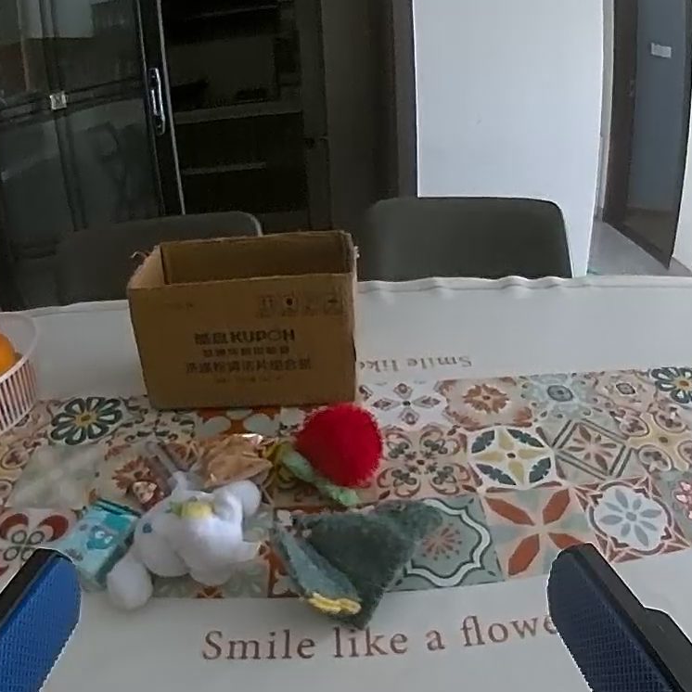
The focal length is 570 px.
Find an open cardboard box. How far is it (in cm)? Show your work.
Pixel: (245, 321)
Endpoints: (131, 326), (355, 316)
Span in pixels = √((355 − 131)² + (326 − 316)²) = 224 px
True span ≈ 22.9 cm
Distance from the camera = focal length × true span ÷ span in pixels = 570 × 22.9 ÷ 224 = 58.3 cm
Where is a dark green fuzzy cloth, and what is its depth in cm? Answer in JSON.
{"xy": [361, 548], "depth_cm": 40.8}
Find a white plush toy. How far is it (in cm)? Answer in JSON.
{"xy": [189, 537], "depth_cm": 40.3}
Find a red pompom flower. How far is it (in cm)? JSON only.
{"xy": [339, 444], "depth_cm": 47.8}
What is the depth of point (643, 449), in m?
0.521
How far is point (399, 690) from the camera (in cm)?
34.3
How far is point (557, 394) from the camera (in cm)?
61.5
